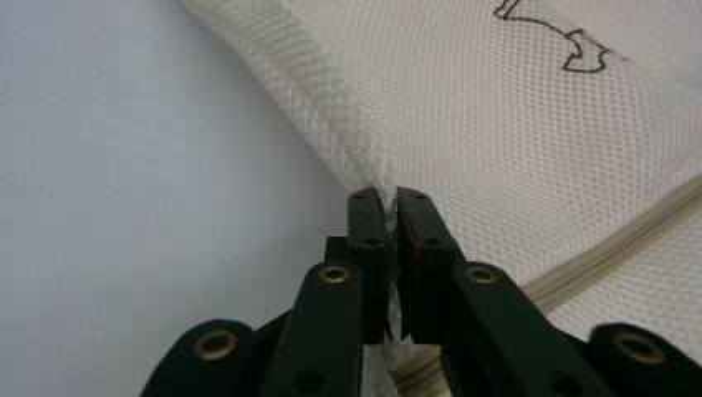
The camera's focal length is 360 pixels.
farther object (point <510, 318> | the dark outlined drawing at <575, 38>): dark outlined drawing at <575, 38>
point <456, 366>–the dark outlined drawing at <575, 38> distance (cm): 22
farther item, point <386, 86> vs point <456, 366>: point <386, 86>
closer to viewer point <532, 225> vs point <641, 123>: point <532, 225>
